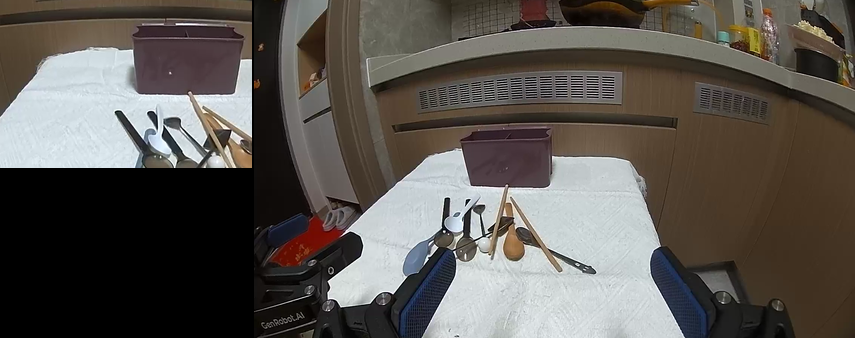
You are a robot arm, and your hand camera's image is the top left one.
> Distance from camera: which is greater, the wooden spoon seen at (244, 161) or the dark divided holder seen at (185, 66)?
The dark divided holder
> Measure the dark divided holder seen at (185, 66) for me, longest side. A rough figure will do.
18 cm
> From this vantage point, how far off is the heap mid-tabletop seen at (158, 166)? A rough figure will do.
31 cm
